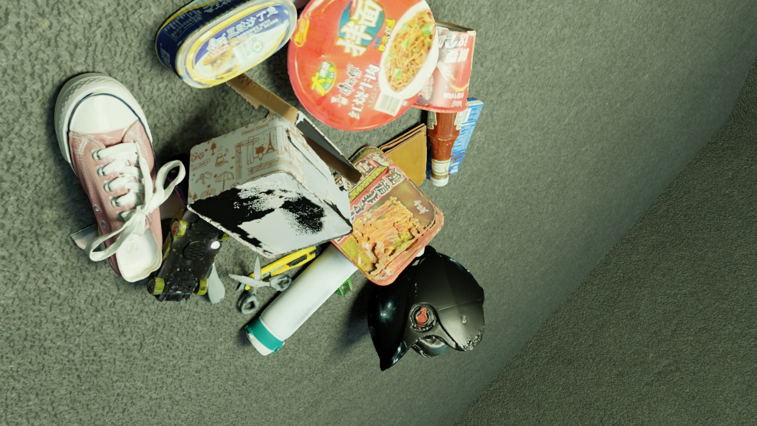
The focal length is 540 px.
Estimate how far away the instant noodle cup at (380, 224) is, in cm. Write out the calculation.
Edges: (350, 157), (434, 236)
Real size across the line of sight ≈ 18.9 cm
Size in pixels = √((434 − 350)² + (236 − 157)²) = 115 px
Depth = focal length × real size ÷ size in pixels = 540 × 18.9 ÷ 115 = 88.7 cm
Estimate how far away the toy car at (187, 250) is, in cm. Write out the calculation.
Edges: (184, 208), (184, 299)
Real size across the line of sight ≈ 11.3 cm
Size in pixels = 299 − 208 = 91 px
Depth = focal length × real size ÷ size in pixels = 540 × 11.3 ÷ 91 = 67.1 cm
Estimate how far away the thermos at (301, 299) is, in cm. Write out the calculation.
Edges: (252, 346), (344, 255)
Real size across the line of sight ≈ 22.6 cm
Size in pixels = √((344 − 252)² + (346 − 255)²) = 129 px
Depth = focal length × real size ÷ size in pixels = 540 × 22.6 ÷ 129 = 94.6 cm
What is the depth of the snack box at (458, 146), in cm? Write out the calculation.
Edges: (469, 98), (436, 186)
Real size across the line of sight ≈ 17.8 cm
Size in pixels = √((469 − 436)² + (186 − 98)²) = 94 px
Depth = focal length × real size ÷ size in pixels = 540 × 17.8 ÷ 94 = 102.3 cm
